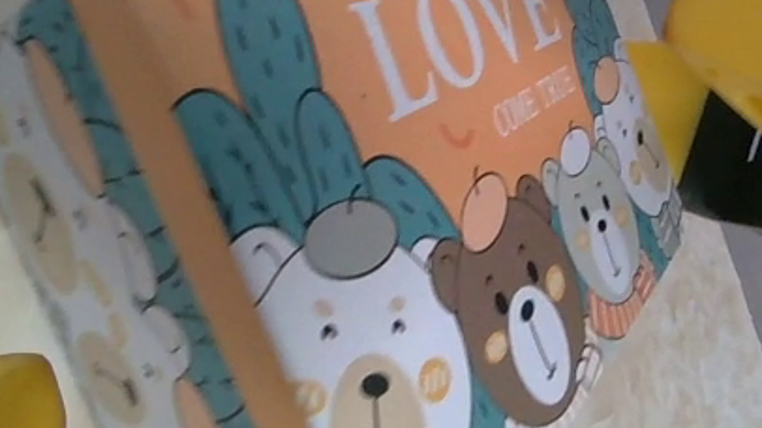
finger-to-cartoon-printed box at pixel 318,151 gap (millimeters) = 48
